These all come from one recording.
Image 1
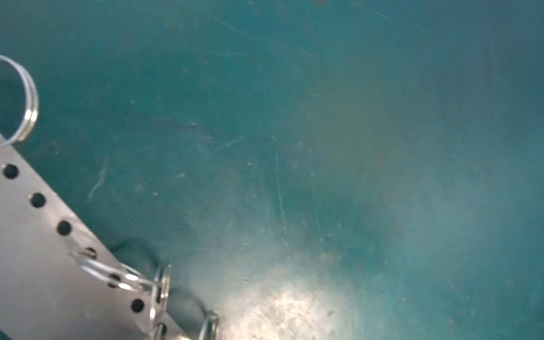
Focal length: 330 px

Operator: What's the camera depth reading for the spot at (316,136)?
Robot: about 13.6 cm
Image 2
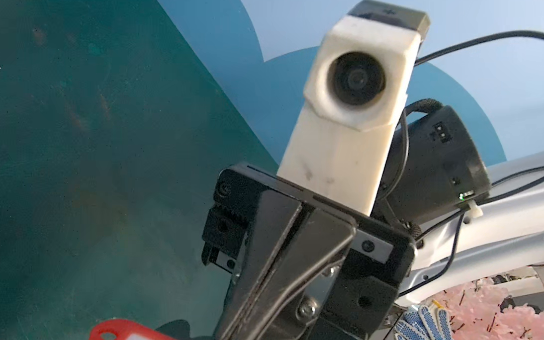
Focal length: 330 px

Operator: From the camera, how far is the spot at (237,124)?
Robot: about 62.6 cm
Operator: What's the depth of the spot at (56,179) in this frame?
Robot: about 27.9 cm
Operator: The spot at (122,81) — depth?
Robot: about 41.8 cm
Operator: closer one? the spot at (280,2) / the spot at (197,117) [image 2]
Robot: the spot at (197,117)
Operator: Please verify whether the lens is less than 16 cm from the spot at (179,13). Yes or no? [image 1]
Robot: yes
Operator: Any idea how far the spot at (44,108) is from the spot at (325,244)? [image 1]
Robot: about 10.5 cm
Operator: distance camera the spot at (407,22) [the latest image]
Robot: about 17.8 cm
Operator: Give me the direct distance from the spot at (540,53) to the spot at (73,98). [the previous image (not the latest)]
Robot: about 24.2 cm
